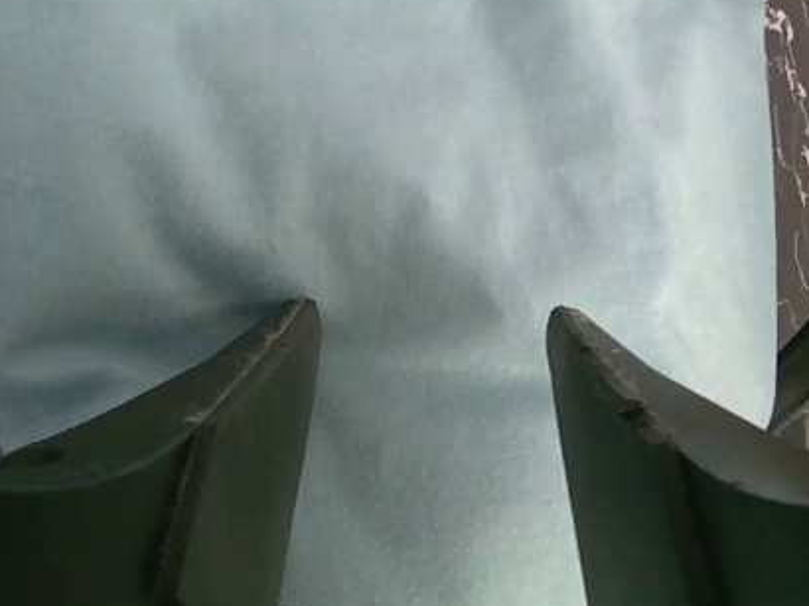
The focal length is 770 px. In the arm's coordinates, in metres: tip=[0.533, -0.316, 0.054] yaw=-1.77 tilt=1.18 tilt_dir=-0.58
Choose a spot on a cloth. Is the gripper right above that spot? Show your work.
Cloth: pixel (356, 30)
Spot straight below the gripper: (359, 332)
Offset right in the picture ≈ -0.004 m
Offset up in the picture ≈ 0.067 m
Picture right, in the arm's axes = (cos(yaw), sin(yaw)) = (cos(-1.77), sin(-1.77)) = (-0.198, -0.980)
Picture up, in the arm's axes = (-sin(yaw), cos(yaw)) = (0.980, -0.198)
Move = offset right × picture right + offset up × picture up = -0.004 × (-0.198, -0.980) + 0.067 × (0.980, -0.198) = (0.066, -0.009) m
Target = tip + move = (0.533, -0.316) + (0.066, -0.009) = (0.599, -0.325) m
Distance to move = √(0.066² + (-0.009)²) = 0.067 m
Lined up (within 0.02 m)? 0.067 ≥ 0.02, so no
